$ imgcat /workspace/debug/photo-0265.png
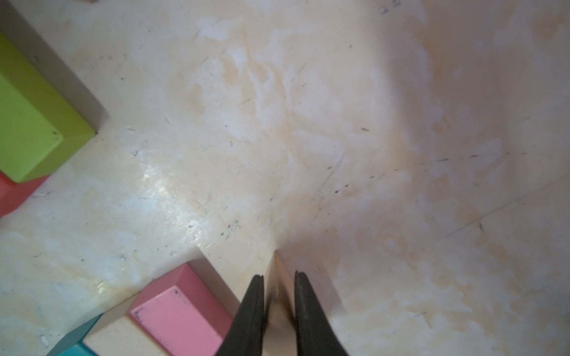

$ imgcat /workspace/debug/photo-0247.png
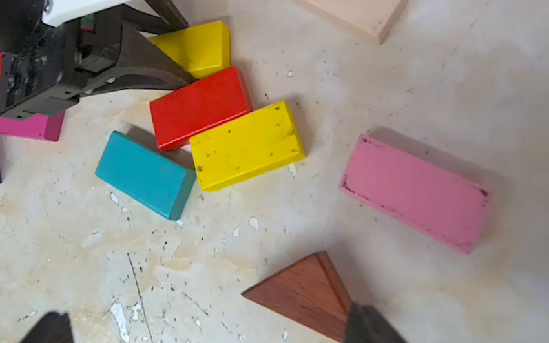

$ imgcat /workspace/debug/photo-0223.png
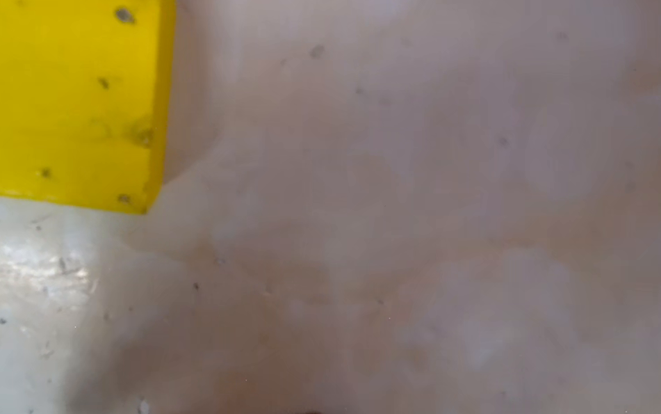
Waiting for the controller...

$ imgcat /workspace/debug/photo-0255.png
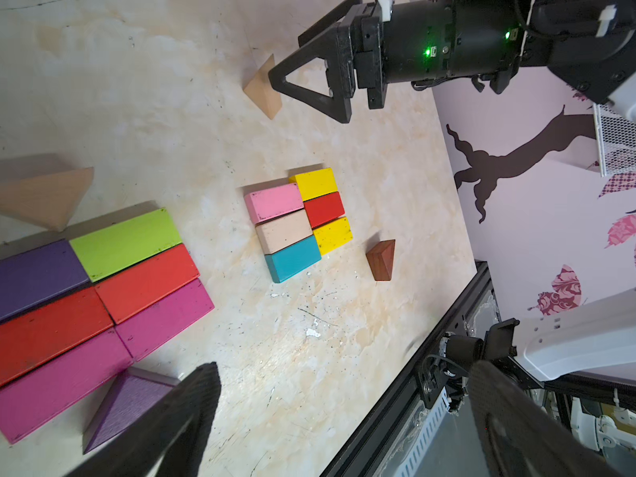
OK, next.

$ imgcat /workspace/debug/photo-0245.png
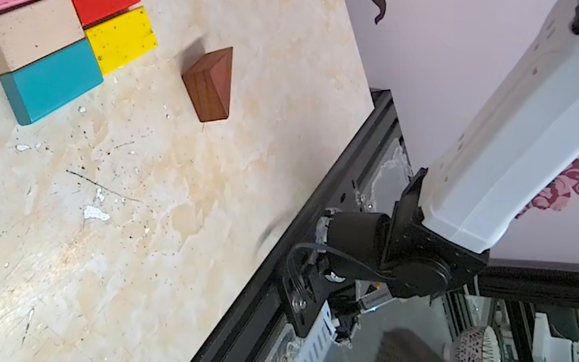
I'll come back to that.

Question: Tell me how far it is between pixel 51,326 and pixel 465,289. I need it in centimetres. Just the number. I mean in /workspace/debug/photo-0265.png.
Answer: 25.7

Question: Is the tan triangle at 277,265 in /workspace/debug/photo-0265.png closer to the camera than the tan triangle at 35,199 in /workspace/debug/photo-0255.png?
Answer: Yes.

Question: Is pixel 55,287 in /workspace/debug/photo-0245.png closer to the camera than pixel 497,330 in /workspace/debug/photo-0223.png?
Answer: No.

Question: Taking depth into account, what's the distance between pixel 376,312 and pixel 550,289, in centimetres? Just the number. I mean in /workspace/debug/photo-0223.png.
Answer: 3.2

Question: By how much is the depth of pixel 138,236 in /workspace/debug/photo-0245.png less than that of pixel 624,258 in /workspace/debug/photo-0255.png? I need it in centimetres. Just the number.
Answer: 16.9

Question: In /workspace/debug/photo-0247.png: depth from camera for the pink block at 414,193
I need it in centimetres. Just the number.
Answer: 22.6

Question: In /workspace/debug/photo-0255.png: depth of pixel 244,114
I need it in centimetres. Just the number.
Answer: 29.1

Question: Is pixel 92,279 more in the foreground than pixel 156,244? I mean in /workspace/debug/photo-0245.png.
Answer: Yes.

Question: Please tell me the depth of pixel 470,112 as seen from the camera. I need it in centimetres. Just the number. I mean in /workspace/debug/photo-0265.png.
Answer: 9.8

